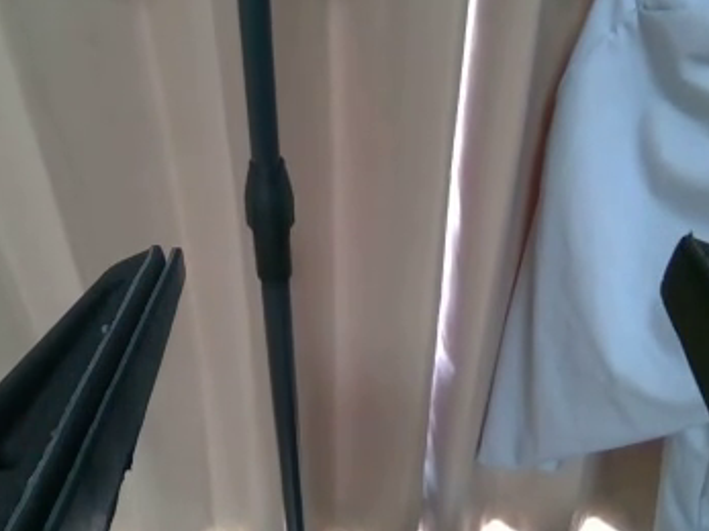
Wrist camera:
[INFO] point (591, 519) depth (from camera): 42.3 inches
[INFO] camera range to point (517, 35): 22.3 inches
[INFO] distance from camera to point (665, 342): 23.4 inches
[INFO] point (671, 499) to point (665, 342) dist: 8.4 inches
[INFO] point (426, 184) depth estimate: 26.5 inches
